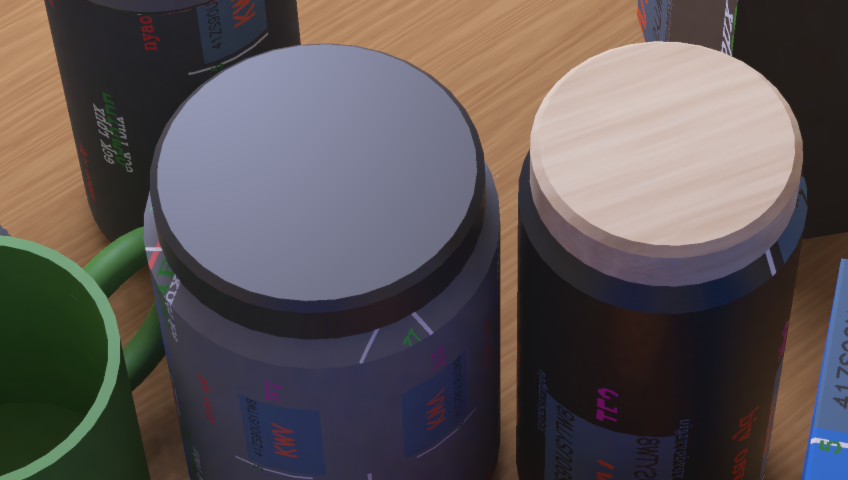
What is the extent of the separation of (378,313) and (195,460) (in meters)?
0.10

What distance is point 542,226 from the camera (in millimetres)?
604

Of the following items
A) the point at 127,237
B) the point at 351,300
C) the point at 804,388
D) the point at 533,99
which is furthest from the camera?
the point at 533,99

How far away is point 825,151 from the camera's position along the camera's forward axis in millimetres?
723

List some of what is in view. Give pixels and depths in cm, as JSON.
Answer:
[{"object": "mug", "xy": [70, 364], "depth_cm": 70.4}]

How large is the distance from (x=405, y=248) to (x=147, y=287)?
0.547 feet

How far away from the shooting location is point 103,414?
0.64 m

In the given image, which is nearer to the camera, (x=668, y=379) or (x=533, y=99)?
(x=668, y=379)

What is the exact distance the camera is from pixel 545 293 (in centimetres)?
61.2

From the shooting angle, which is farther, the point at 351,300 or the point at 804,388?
the point at 804,388

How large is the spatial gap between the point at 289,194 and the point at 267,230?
0.01 metres

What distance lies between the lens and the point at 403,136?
62.3cm

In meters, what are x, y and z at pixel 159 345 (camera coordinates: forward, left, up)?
(0.712, 0.071, -0.028)

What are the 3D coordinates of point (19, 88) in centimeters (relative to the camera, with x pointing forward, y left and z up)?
(79.7, 12.2, 4.6)

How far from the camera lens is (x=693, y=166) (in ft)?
1.94

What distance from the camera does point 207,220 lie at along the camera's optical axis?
0.61 m

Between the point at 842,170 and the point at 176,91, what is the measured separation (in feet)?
0.61

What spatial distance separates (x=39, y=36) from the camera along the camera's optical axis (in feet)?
2.65
